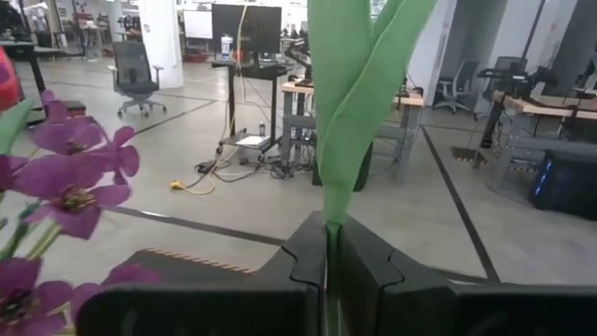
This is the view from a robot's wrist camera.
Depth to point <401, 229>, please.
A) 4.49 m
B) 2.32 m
B) 2.32 m
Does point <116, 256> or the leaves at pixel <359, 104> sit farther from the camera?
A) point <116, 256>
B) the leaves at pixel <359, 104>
A) point <116, 256>
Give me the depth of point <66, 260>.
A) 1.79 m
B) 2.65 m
A) 1.79 m
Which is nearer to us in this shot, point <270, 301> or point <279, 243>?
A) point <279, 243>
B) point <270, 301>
B) point <270, 301>
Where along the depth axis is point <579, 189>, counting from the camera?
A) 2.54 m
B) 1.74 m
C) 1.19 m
A) 2.54 m
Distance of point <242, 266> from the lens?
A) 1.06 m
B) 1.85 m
B) 1.85 m
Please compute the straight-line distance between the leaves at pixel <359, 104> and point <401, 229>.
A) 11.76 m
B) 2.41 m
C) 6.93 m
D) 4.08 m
B) 2.41 m
